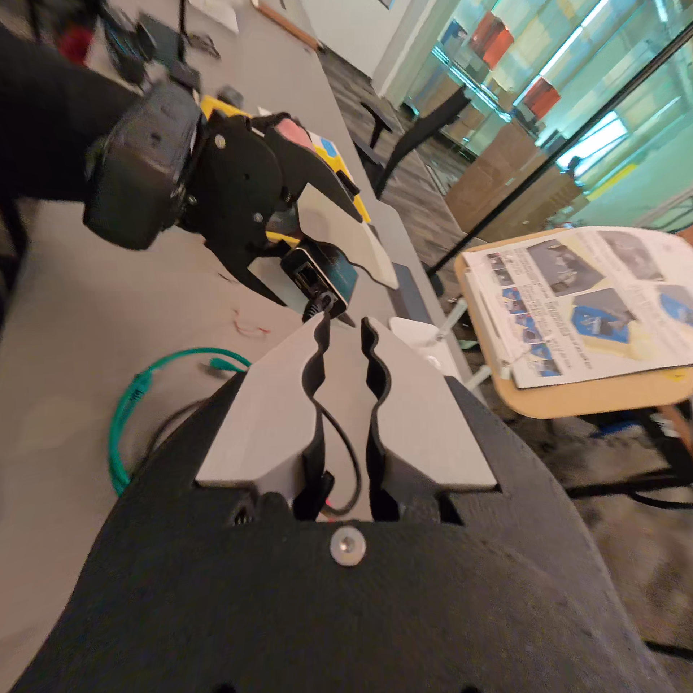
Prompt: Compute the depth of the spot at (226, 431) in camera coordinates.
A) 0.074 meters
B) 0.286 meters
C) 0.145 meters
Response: A)

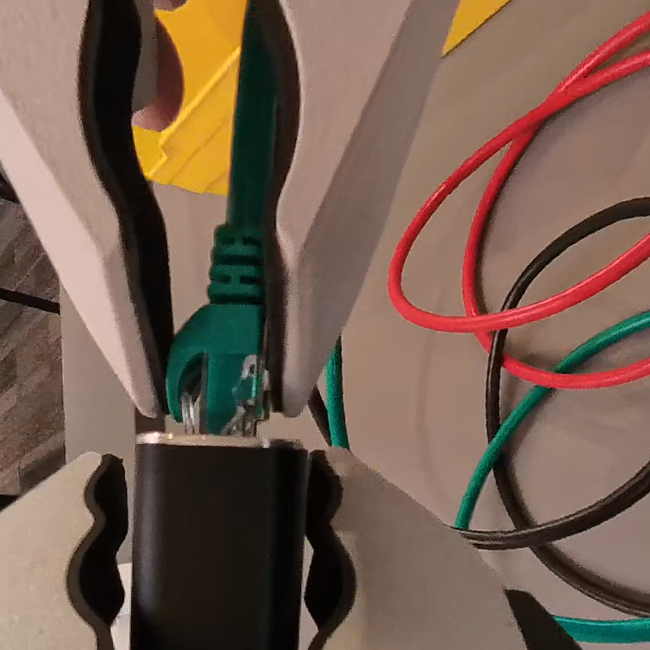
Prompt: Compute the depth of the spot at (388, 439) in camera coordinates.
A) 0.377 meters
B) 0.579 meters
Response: A)

